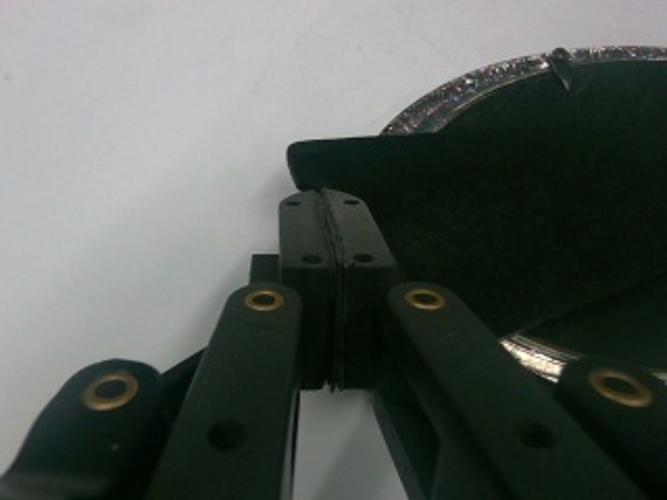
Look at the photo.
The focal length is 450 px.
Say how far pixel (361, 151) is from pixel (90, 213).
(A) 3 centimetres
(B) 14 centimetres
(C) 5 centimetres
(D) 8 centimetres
D

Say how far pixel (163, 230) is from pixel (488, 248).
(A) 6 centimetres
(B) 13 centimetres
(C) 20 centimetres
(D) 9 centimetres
D

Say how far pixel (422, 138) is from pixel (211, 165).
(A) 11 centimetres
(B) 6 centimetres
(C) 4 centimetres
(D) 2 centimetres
B

